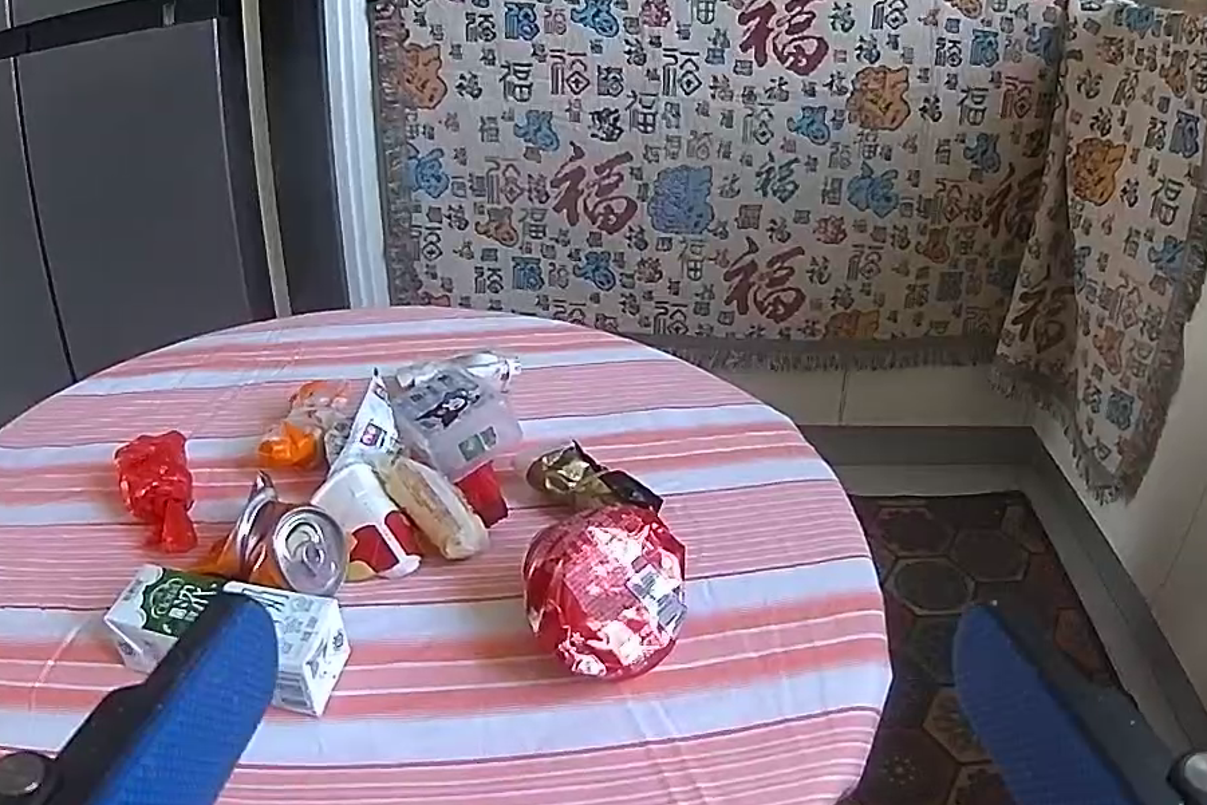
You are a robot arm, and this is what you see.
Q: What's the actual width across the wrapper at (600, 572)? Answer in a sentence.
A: I'd estimate 0.078m.
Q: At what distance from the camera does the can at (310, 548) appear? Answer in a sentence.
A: I'd estimate 0.409m.
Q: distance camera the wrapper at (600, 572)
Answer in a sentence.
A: Its depth is about 0.383m.
